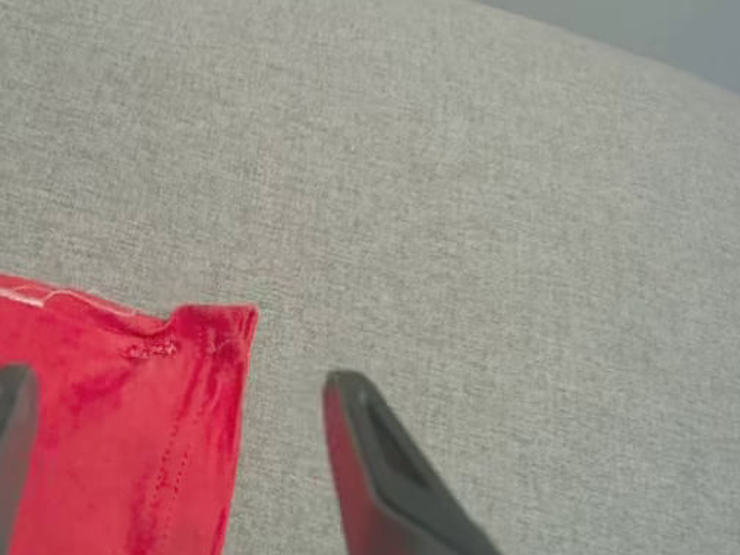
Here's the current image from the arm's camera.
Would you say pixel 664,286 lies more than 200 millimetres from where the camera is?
yes
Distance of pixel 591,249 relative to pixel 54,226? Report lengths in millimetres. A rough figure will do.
190
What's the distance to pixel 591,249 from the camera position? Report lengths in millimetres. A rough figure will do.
291
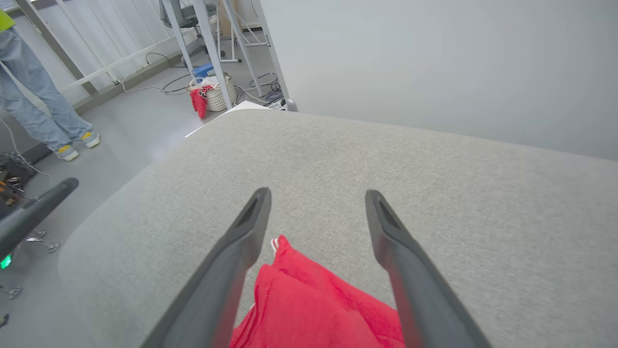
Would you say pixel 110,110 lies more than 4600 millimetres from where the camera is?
no
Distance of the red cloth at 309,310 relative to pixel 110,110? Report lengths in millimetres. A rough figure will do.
3047
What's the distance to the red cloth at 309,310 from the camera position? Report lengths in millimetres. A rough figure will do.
190
